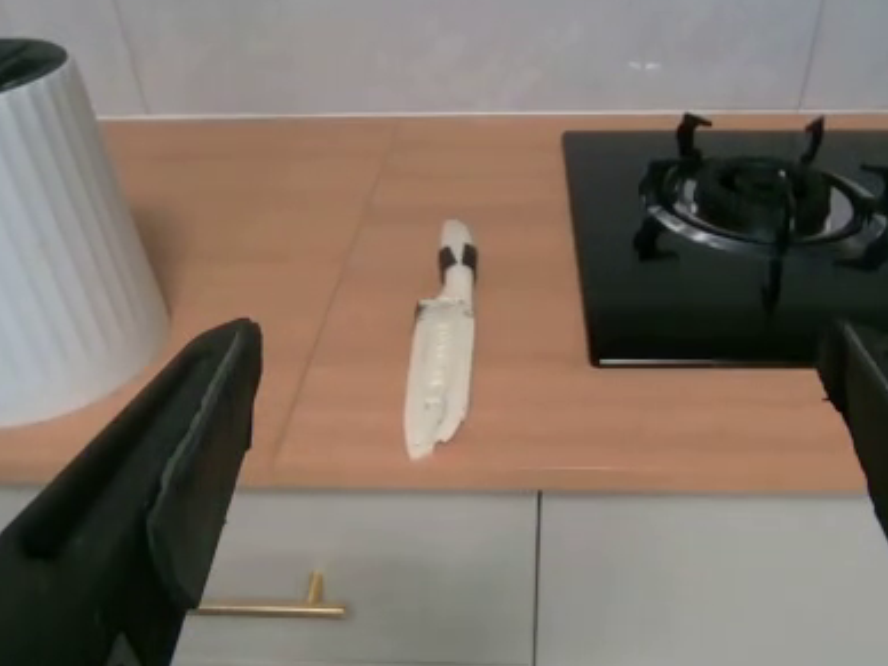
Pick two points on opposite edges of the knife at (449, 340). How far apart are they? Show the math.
Real size ≈ 4.3 cm
Opposite edges: (413, 337), (472, 343)
Size in pixels = √((472 − 413)² + (343 − 337)²) = 59 px
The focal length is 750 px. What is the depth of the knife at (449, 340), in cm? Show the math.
Distance = focal length × real size ÷ size in pixels = 750 × 4.3 ÷ 59 = 54.7 cm
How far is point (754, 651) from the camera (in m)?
0.636
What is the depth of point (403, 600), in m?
0.575
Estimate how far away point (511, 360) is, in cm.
53.2
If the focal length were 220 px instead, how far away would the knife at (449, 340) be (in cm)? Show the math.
Distance = focal length × real size ÷ size in pixels = 220 × 4.3 ÷ 59 = 16.0 cm
